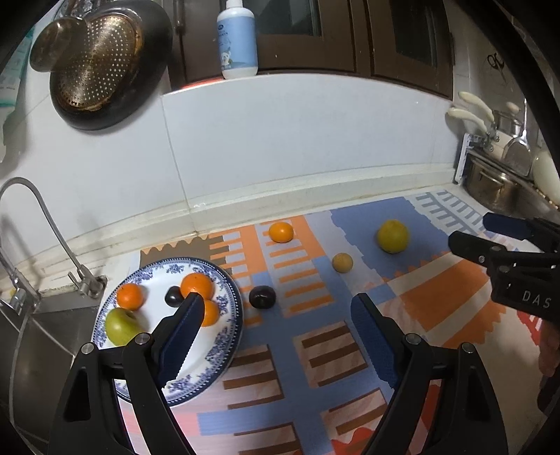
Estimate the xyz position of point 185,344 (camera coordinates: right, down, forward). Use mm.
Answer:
(-40, 47, 80)

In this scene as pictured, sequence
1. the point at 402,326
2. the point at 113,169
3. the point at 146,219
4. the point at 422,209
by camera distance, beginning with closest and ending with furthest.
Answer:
the point at 402,326 → the point at 113,169 → the point at 146,219 → the point at 422,209

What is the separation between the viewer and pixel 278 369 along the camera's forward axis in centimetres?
18.0

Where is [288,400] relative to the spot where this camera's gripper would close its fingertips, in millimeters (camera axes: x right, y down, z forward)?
(11, 112, 23)

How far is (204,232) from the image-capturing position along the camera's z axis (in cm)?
36.9

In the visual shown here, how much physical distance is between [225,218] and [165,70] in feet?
0.899

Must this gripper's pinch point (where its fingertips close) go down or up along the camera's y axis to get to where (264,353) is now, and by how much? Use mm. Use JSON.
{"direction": "down", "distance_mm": 82}

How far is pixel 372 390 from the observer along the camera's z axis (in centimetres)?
14.8

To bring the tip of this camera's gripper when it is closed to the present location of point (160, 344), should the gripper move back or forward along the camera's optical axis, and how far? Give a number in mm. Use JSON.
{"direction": "back", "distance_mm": 65}

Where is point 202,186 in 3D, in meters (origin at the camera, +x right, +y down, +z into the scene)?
(-0.125, -0.085, 0.339)

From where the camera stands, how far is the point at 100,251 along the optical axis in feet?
1.071

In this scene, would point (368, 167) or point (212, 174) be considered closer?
point (212, 174)

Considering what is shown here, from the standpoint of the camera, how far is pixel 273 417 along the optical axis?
0.141 metres

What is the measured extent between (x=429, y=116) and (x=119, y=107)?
60.9 centimetres

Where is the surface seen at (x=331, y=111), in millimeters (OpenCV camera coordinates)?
(93, -216, 314)

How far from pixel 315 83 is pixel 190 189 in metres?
0.272

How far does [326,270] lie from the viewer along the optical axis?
0.911 ft

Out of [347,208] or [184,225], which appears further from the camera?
[347,208]

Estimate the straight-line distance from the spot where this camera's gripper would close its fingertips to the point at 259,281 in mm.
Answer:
146

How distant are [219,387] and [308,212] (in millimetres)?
313

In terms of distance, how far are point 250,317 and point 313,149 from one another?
288mm

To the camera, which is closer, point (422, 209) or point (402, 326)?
point (402, 326)

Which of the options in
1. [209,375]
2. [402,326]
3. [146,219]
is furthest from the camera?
[146,219]

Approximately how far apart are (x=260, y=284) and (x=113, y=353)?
21.5 centimetres

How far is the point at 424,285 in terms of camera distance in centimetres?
23.3

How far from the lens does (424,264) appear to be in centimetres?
26.3

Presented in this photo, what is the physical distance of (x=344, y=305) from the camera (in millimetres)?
231
